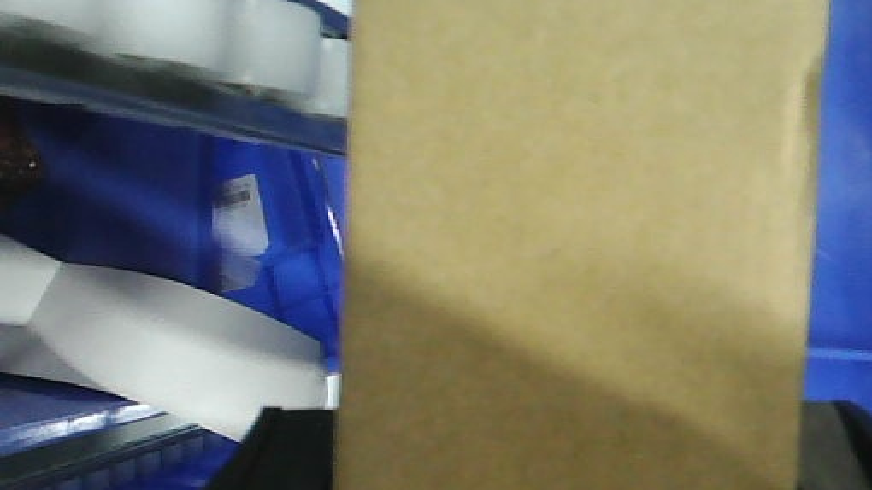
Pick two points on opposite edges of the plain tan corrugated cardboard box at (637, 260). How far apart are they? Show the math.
True size ≈ 4.7 cm
Endpoints: (348, 250), (809, 267)
Apparent size = sqrt((809 - 348)^2 + (267 - 250)^2) = 461 px
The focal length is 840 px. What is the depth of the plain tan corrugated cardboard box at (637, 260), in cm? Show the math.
Distance = focal length * true size / apparent size = 840 * 4.7 / 461 = 8.6 cm
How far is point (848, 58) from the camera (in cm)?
30.9
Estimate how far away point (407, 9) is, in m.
0.083
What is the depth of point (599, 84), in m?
0.084
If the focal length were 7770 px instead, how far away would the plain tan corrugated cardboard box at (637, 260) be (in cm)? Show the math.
Distance = focal length * true size / apparent size = 7770 * 4.7 / 461 = 79.2 cm
